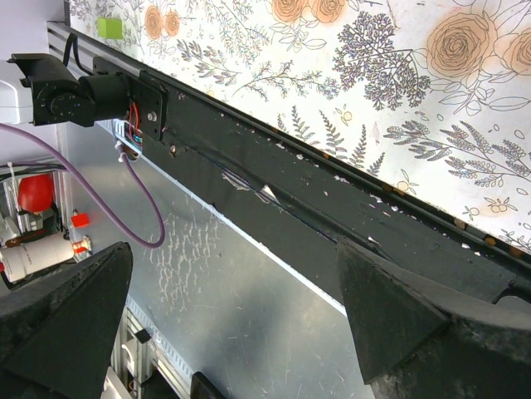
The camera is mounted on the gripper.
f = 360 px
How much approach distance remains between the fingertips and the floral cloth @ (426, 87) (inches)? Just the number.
5.7
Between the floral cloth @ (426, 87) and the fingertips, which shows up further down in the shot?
the fingertips
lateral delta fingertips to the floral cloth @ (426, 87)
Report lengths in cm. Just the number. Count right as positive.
13.7
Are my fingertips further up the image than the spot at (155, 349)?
yes
